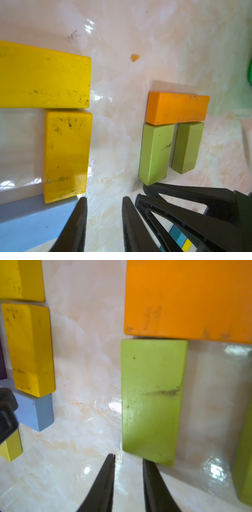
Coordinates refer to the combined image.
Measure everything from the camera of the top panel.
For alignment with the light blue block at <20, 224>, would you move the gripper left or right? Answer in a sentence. Aligning the TCP with the light blue block at <20, 224> requires a shift to the left.
